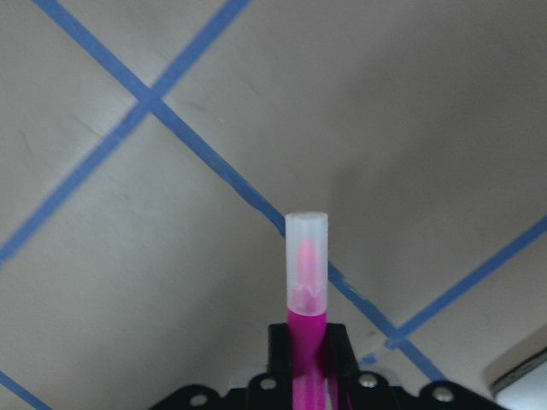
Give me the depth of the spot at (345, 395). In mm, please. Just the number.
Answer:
120
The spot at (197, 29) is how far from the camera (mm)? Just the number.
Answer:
225
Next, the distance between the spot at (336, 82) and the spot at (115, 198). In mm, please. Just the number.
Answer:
156
